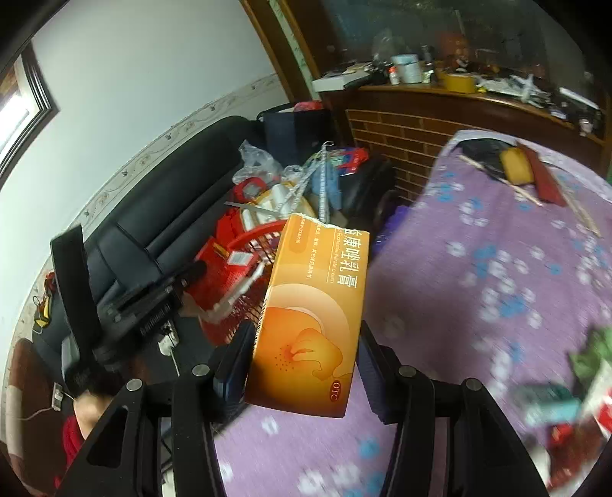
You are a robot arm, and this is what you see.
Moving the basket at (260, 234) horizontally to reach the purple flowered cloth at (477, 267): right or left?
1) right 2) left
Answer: 1) right
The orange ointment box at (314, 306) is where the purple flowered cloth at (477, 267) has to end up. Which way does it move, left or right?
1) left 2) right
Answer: 1) left
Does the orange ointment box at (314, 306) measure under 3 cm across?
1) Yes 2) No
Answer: 2) No
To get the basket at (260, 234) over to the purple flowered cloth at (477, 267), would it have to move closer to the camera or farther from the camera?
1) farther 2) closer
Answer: 2) closer
